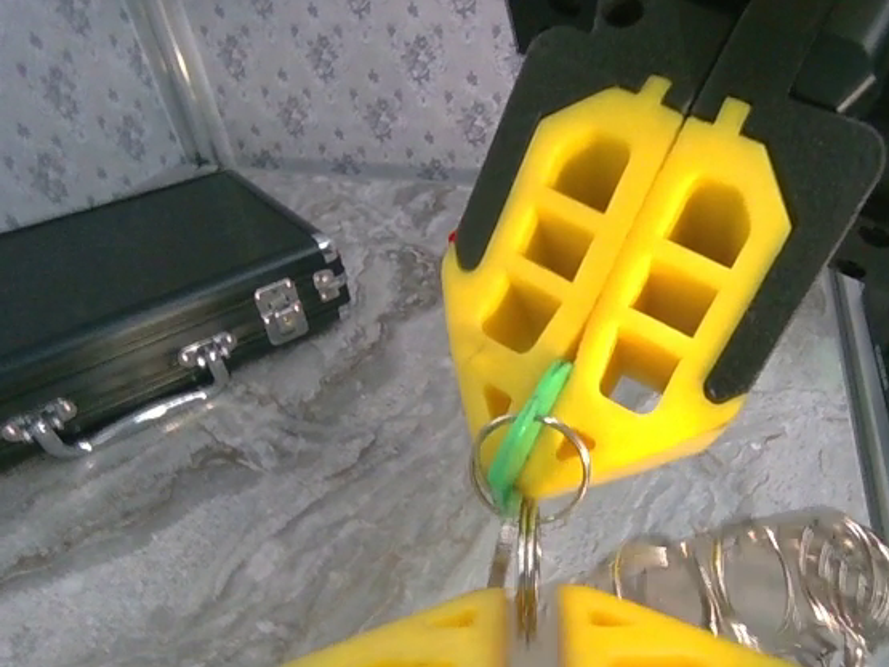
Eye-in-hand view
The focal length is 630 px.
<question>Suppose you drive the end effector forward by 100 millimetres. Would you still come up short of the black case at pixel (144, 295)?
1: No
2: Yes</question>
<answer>2</answer>
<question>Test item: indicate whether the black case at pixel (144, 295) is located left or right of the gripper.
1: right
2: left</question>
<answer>2</answer>
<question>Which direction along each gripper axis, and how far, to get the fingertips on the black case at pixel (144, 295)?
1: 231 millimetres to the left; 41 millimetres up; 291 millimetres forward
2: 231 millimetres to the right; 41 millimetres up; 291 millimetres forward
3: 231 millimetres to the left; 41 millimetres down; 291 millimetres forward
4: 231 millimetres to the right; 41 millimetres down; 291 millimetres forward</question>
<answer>3</answer>
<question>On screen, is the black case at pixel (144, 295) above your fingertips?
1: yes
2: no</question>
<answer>1</answer>
